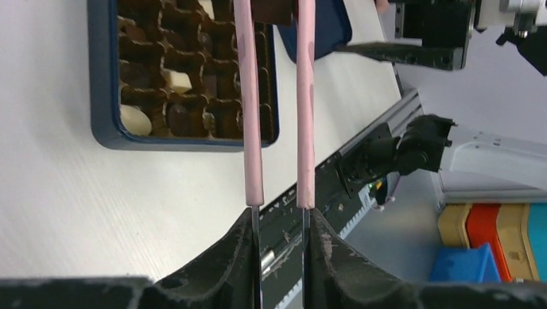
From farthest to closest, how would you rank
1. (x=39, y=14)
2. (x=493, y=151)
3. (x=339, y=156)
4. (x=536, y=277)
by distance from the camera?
(x=536, y=277), (x=339, y=156), (x=493, y=151), (x=39, y=14)

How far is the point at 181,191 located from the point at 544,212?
2.569 ft

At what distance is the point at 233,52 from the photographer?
0.38 m

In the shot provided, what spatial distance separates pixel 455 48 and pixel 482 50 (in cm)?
50.5

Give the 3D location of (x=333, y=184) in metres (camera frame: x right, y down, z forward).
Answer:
(0.098, 0.049, 0.554)

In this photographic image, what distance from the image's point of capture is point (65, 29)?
307mm

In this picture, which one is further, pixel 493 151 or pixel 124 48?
pixel 493 151

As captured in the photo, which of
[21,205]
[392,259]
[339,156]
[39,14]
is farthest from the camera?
[392,259]

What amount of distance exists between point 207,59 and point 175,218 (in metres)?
0.17

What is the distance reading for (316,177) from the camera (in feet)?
1.73

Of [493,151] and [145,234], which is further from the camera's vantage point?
[493,151]

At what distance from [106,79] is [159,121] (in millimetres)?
57

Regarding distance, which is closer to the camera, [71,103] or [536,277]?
[71,103]

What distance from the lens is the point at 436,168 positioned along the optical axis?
51.9 cm

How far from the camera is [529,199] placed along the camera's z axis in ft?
2.46

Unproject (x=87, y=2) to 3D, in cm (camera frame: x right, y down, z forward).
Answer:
(-16.8, -13.8, 32.0)

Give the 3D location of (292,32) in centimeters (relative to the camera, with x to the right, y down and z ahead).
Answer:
(2.8, -18.0, 51.0)

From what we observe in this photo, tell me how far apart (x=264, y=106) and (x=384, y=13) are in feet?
1.63

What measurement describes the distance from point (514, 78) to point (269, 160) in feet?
1.93

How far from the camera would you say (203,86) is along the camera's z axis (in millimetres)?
349

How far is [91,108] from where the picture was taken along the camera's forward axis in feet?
1.01

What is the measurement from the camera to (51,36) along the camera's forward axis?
299 mm

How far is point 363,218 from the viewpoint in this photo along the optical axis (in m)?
0.61
